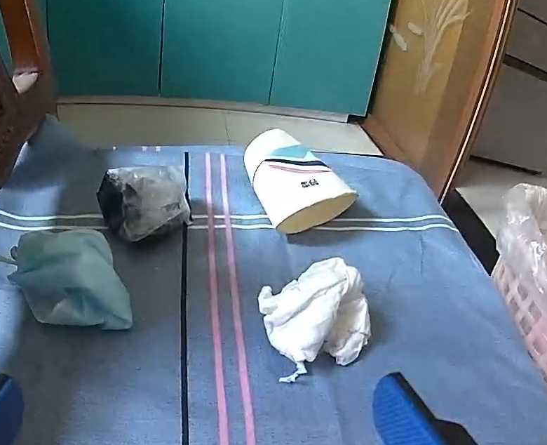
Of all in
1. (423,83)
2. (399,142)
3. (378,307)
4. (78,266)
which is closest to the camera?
(78,266)

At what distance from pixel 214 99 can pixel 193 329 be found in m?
1.467

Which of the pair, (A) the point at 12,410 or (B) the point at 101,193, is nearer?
(A) the point at 12,410

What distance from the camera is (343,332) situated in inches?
10.05

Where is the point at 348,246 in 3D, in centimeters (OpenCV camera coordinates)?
(6.2, 1.9, 35.6)

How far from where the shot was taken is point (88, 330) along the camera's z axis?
242 millimetres

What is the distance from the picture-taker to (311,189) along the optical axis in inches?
14.00

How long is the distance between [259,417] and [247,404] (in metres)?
0.011

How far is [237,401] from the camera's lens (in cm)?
22.5

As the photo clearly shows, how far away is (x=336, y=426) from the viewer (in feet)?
0.725

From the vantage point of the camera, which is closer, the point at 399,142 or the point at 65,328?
the point at 65,328

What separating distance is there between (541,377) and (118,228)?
0.341m

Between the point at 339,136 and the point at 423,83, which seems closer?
the point at 423,83

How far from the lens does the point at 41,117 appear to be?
0.342 metres

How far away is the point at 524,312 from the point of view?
1.082 feet

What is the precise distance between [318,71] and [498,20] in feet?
2.612

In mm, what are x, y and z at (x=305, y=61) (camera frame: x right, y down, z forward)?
(138, -616, 1582)

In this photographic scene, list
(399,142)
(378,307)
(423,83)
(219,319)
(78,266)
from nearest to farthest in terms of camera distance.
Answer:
(78,266) → (219,319) → (378,307) → (423,83) → (399,142)

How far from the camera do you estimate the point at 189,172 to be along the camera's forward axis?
402 millimetres

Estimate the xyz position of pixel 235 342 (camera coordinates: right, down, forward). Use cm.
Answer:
(-2.3, 7.3, 25.8)

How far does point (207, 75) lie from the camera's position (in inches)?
60.92

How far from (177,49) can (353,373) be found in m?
1.459

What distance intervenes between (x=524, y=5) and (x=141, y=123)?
62.27 inches
